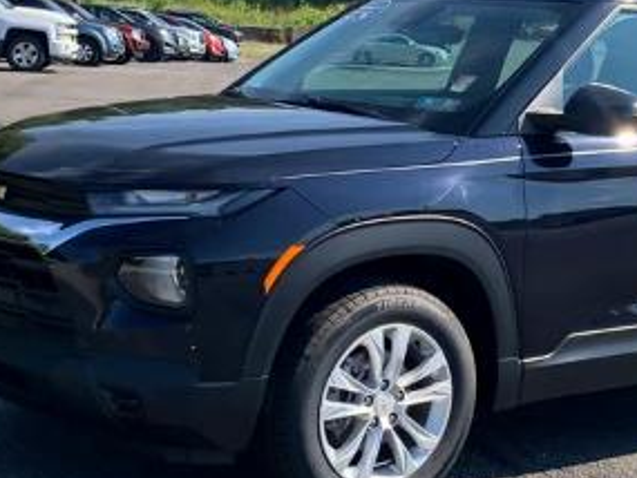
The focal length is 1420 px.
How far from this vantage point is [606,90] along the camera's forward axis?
4.69 metres

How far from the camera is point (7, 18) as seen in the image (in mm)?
29938

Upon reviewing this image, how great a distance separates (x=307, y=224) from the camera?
4.28 m

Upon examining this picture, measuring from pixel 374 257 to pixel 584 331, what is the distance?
0.92 m

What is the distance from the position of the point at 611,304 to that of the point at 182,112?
1658 mm

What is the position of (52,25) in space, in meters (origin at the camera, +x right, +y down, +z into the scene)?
(-5.55, -4.48, 30.51)

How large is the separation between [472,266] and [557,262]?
357 millimetres

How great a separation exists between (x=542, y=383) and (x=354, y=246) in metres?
0.94

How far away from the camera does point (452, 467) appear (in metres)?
5.09

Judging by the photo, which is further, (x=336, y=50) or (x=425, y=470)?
(x=336, y=50)

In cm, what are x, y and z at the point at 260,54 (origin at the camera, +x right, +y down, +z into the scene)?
(-227, -728, 5661)

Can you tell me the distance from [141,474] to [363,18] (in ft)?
6.92

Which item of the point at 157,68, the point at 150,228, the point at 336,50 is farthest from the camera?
the point at 157,68

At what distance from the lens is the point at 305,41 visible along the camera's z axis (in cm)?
602

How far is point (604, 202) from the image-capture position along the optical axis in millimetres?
4847

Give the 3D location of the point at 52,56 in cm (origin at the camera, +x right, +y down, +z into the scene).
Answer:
(-558, -384, 3065)

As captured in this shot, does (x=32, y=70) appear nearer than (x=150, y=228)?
No

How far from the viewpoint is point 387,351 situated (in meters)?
4.55

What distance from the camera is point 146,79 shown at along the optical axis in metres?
30.3

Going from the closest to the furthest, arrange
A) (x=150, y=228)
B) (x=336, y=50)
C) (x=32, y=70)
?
(x=150, y=228) → (x=336, y=50) → (x=32, y=70)

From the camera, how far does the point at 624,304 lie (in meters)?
4.97

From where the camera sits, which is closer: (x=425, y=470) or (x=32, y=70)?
(x=425, y=470)

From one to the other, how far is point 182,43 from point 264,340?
131 ft
